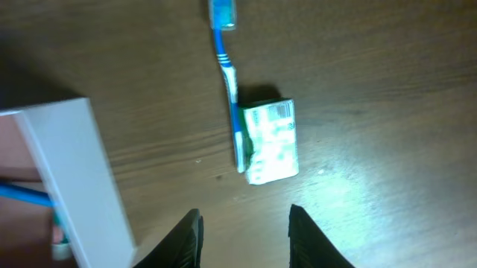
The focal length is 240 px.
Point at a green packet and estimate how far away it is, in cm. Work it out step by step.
Position in the image: (267, 115)
Edge pixels: (244, 143), (295, 138)
Span in pixels = sqrt((295 - 244)**2 + (143 - 138)**2) = 51 px
Real span ~ 5.4 cm
Distance = focal length * real span / span in pixels = 240 * 5.4 / 51 = 25.4 cm
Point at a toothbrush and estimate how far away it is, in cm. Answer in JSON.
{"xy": [218, 18], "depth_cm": 23.3}
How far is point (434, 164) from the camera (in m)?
0.316
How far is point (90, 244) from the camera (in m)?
0.200
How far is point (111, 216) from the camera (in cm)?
24.9
